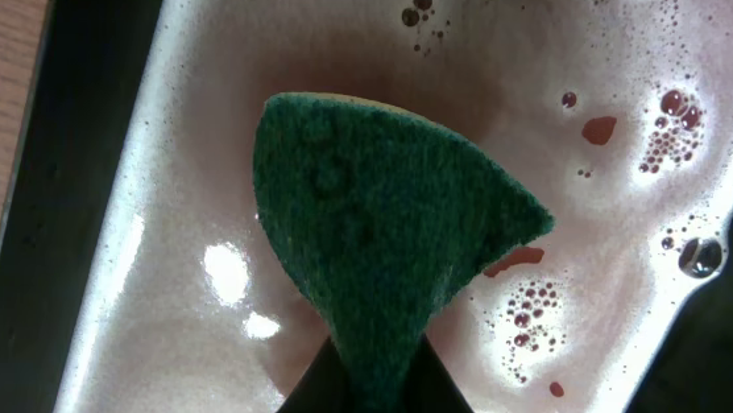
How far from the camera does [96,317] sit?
0.124m

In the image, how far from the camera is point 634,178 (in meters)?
0.126

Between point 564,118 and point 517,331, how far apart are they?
0.068m

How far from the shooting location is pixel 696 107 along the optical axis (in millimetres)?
122

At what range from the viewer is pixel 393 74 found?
114 millimetres

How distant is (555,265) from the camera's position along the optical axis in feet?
0.431

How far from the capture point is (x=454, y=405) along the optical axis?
0.212 ft

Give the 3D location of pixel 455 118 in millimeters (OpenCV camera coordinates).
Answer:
(25, -24, 116)

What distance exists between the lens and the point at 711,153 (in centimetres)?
12.6

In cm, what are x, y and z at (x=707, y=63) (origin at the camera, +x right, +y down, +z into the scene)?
(9.9, -4.1, 11.9)

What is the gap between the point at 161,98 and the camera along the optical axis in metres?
0.111

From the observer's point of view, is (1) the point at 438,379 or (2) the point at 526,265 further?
(2) the point at 526,265

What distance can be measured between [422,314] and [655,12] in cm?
10.8

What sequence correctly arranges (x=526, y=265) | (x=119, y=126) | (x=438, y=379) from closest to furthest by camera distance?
(x=438, y=379), (x=119, y=126), (x=526, y=265)

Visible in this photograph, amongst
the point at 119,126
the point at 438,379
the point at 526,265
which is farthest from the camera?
the point at 526,265

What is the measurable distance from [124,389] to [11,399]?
0.030 metres

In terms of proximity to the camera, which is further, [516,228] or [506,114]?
[506,114]

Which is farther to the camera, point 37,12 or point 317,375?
point 37,12

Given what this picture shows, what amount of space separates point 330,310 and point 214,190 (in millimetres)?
58

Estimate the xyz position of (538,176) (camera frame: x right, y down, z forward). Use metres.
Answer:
(0.050, -0.009, 0.123)

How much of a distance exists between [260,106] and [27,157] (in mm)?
51

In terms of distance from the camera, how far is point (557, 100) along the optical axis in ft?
0.389
